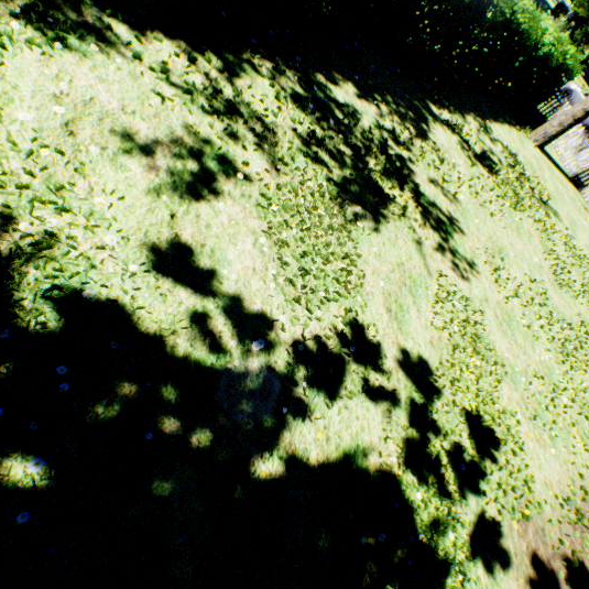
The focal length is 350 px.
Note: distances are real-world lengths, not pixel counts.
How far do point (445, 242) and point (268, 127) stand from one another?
4.14 metres

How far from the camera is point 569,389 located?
306 inches

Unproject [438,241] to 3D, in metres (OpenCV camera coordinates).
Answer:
(2.87, -1.04, 6.92)

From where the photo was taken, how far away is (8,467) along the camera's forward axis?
95.2 inches

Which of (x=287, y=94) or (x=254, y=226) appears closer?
(x=254, y=226)

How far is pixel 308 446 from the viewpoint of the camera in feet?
12.1

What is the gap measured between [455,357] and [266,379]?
11.4 ft

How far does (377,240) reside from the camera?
227 inches

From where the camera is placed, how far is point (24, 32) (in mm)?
3645

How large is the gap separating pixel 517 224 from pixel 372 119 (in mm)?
5657

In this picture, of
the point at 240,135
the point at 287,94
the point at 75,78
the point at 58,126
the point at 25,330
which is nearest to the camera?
the point at 25,330

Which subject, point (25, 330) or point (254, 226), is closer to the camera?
point (25, 330)

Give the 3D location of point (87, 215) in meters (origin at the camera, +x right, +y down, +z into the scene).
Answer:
(-1.89, -0.72, 3.28)

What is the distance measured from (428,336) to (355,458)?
2484 millimetres

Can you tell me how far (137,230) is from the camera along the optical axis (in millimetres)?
3553

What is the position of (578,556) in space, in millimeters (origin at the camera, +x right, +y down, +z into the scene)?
(4634, 4275, 5606)

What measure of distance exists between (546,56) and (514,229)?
789cm

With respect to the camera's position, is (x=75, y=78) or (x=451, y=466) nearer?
(x=75, y=78)

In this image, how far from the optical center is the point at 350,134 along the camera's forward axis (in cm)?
656

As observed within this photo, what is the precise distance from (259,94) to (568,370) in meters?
8.92

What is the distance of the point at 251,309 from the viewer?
12.9 ft

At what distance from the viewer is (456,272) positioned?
6852 millimetres

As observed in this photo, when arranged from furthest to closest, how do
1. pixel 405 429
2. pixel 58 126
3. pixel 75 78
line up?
pixel 405 429 → pixel 75 78 → pixel 58 126
